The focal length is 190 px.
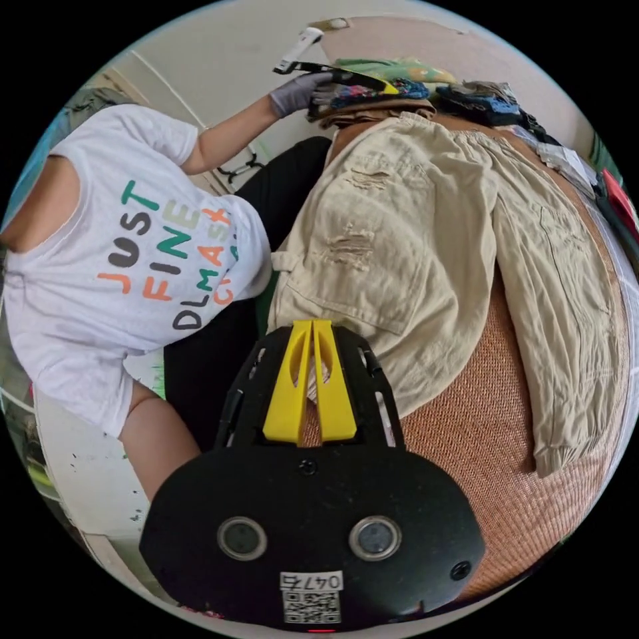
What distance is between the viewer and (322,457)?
48 millimetres
